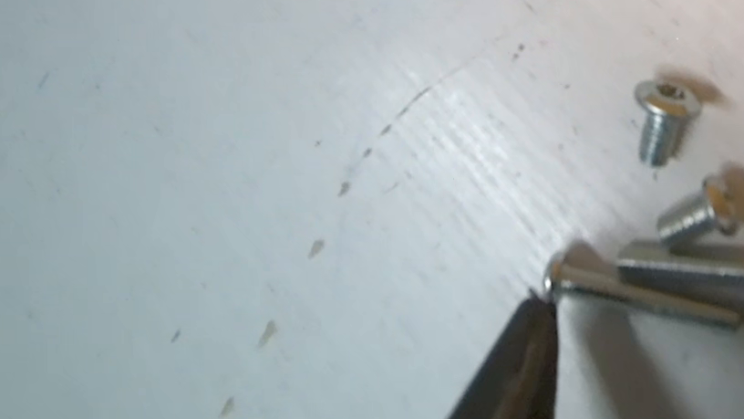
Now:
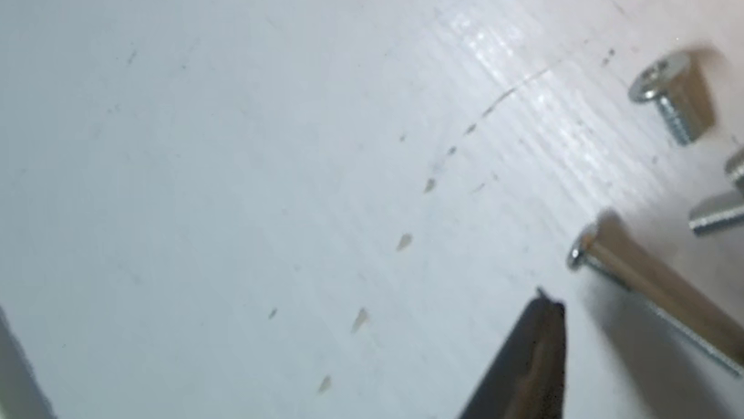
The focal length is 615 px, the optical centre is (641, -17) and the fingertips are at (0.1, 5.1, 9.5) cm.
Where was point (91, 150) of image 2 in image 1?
out of view
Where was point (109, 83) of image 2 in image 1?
[16, 109]
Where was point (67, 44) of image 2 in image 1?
out of view
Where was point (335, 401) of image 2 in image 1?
out of view
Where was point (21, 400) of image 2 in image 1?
out of view
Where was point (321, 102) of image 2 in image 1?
[237, 113]
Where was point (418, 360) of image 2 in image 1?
[327, 370]
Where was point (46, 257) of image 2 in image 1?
out of view
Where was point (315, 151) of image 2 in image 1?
[228, 162]
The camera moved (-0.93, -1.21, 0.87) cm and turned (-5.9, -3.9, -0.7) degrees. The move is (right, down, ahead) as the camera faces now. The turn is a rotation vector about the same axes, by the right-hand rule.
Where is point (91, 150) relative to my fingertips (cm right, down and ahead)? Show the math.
Same point in image 1: out of view, so can't triangulate
Estimated depth ≈ 14.8 cm
Right of the camera ≈ -13.3 cm
Down from the camera ≈ 3.7 cm
Offset = (right, down, depth) - fingertips = (-13.3, 3.7, 14.8) - (0.1, 5.1, 9.5) = (-13.4, -1.4, 5.3) cm
Would the fingertips close on that exact spot? no
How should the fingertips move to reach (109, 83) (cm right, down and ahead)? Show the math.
Same point in image 1: (16, 109)
Lens distortion: small
With the camera's turn undone = (16, 109) rotated by (5.9, 3.9, 0.7) degrees = (103, 32)
Parallax in y = 32 - 83 = -51 px
Pixels from centre = 32 - (-17) = 49 px
Depth = (focal length * move down - pixels from centre * move ahead) / parallax = (615 * (-1.21) - 49 * 0.87) / (-51) = (-744.15 - 42.63) / (-51) = -786.78 / (-51) = 15.4 cm
Right of the camera ≈ -13.4 cm
Down from the camera ≈ 2.3 cm
Offset = (right, down, depth) - fingertips = (-13.4, 2.3, 15.4) - (0.1, 5.1, 9.5) = (-13.5, -2.8, 5.9) cm
Would the fingertips close on that exact spot? no
